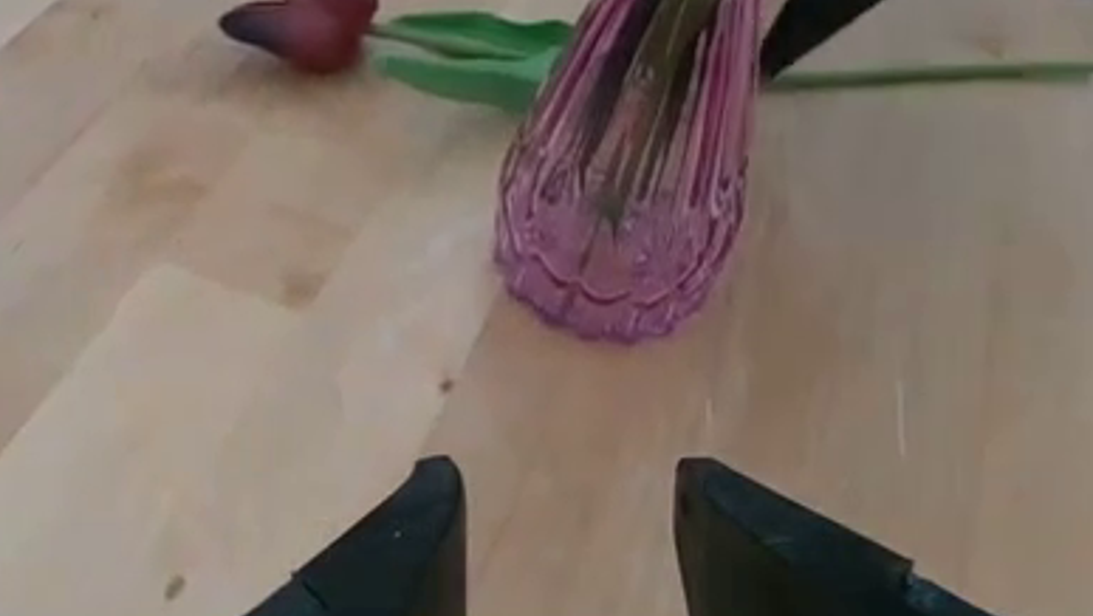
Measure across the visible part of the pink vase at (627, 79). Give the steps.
Physical span ≈ 4.8 cm
Opposite edges: (556, 69), (752, 97)
Span in the image = √((752 - 556)² + (97 - 69)²) = 198 px
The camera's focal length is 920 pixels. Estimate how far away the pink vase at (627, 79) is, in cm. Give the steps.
Distance from the camera = focal length · physical span / span in the image = 920 · 4.8 / 198 = 22.3 cm
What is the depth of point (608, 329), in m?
0.253
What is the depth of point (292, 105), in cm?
30.1
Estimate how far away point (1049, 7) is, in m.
0.379
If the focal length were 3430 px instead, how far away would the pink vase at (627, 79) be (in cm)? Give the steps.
Distance from the camera = focal length · physical span / span in the image = 3430 · 4.8 / 198 = 83.2 cm
